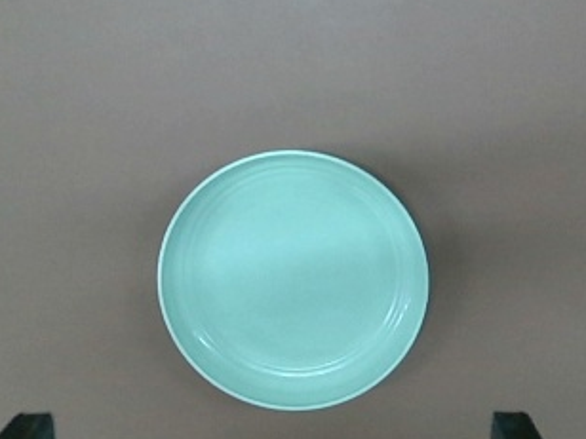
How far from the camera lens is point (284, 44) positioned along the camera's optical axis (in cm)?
52.7

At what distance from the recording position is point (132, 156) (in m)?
0.554

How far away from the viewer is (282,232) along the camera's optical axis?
55.7cm

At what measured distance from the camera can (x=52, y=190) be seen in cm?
56.4

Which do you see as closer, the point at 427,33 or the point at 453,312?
the point at 427,33

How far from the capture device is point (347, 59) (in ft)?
1.729

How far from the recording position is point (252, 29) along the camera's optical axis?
1.726 ft

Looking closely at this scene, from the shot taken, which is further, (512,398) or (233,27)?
(512,398)

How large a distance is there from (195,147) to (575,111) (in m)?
0.281

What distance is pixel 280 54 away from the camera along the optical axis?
529 millimetres

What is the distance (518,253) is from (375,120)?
0.485 feet

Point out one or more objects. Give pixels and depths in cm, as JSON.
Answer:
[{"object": "green plate", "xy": [292, 278], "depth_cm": 56.5}]

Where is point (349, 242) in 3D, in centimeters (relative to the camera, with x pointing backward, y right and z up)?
(-55.4, 4.2, -1.6)

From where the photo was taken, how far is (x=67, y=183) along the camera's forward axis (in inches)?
22.13

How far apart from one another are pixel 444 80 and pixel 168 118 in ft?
0.671

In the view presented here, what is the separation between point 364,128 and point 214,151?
0.113m

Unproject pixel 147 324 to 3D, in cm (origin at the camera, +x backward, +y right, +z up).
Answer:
(-58.5, -11.2, -8.0)
